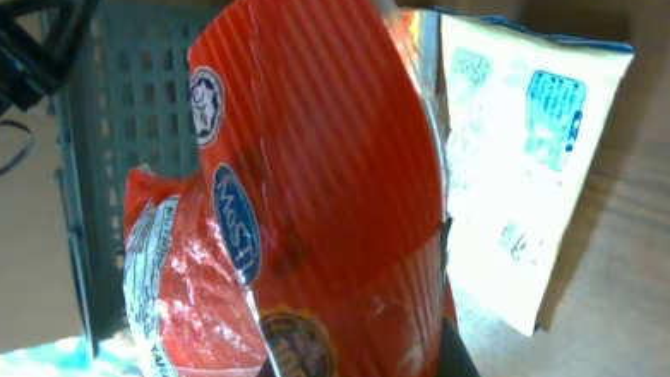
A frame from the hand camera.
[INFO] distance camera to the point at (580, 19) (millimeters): 337
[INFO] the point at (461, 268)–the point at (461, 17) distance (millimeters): 212
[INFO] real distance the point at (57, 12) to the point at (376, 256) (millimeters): 430
